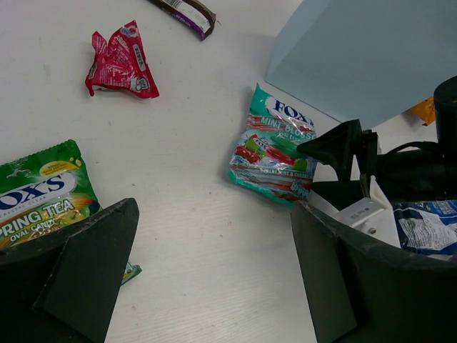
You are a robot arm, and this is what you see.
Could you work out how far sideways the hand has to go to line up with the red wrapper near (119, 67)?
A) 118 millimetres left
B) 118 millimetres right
A)
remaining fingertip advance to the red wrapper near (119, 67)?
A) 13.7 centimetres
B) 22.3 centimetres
B)
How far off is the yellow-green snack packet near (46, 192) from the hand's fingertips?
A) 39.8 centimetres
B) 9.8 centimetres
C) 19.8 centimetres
C)
